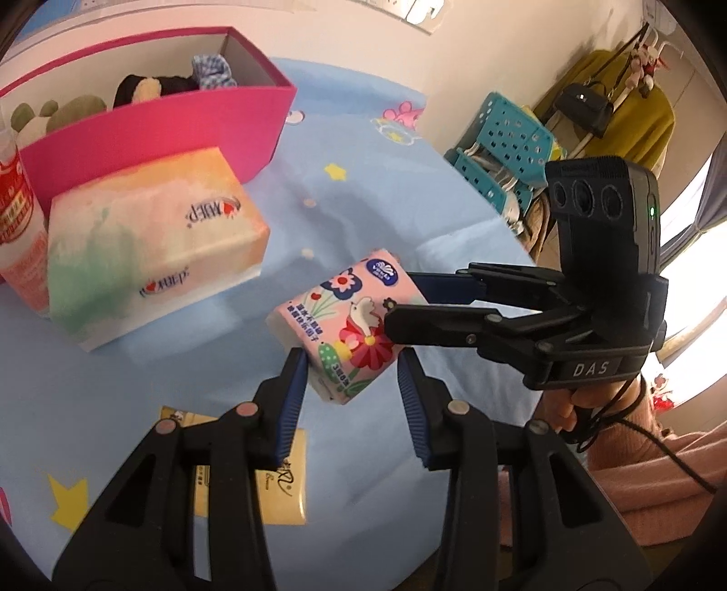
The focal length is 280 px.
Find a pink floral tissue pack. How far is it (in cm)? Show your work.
Position in the image: (346, 323)
Edges: (325, 281), (386, 368)
Apparent size = √((386 − 325)² + (368 − 281)²) = 106 px
Physical size ≈ 5.1 cm
Depth = focal length × physical size / apparent size = 280 × 5.1 / 106 = 13.5 cm
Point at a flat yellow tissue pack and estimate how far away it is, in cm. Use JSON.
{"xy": [291, 491], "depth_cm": 10.1}
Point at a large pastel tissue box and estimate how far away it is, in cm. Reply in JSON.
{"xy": [150, 246], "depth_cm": 10.4}
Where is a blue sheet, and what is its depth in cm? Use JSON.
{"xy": [364, 205], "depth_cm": 26.2}
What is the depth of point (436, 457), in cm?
6.4
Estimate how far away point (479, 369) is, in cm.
21.4
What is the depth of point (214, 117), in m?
0.138
